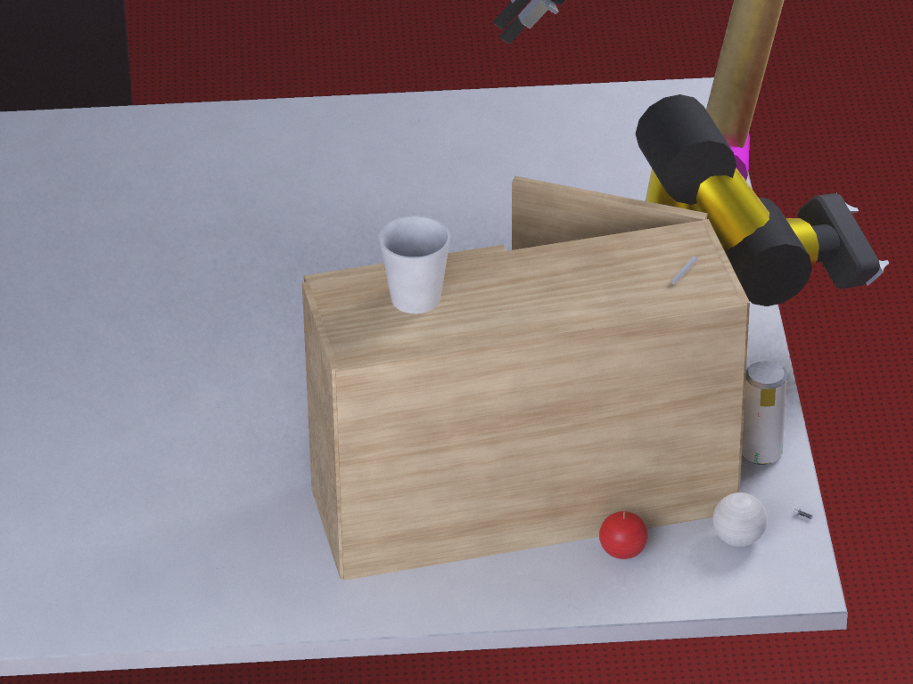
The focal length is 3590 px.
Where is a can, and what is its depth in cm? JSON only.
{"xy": [764, 412], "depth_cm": 448.9}
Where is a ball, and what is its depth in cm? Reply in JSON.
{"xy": [740, 519], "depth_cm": 438.5}
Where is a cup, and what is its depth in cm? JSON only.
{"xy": [415, 261], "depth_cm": 419.7}
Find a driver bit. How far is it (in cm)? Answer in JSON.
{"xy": [684, 270], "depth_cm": 431.1}
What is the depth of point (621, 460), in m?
4.375
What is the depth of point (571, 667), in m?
5.588
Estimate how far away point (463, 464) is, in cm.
431.7
